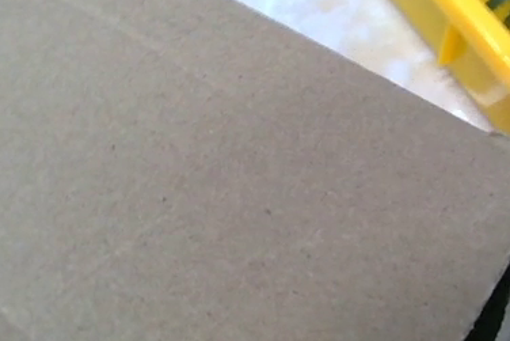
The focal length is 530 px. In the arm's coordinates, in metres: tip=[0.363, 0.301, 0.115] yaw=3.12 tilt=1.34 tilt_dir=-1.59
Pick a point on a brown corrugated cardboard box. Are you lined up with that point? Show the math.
Brown corrugated cardboard box: pixel (270, 273)
Spot straight below the gripper: (301, 289)
Error right in the image ≈ -0.001 m
Error up in the image ≈ -0.024 m, ignoring height (the point only appears above the landing spot because of the viewpoint)
Image right, in the arm's axes = (cos(yaw), sin(yaw)) = (cos(3.12), sin(3.12)) = (-1.000, 0.022)
Image up, in the arm's axes = (-sin(yaw), cos(yaw)) = (-0.022, -1.000)
Move = error right × image right + error up × image up = -0.001 × (-1.000, 0.022) + (-0.024) × (-0.022, -1.000) = (0.002, 0.024) m
Goal = tip + move = (0.363, 0.301) + (0.002, 0.024) = (0.365, 0.325) m
Distance to move = √(0.002² + 0.024²) = 0.024 m
Lined up (within 0.02 m)? 0.024 ≥ 0.02, so no
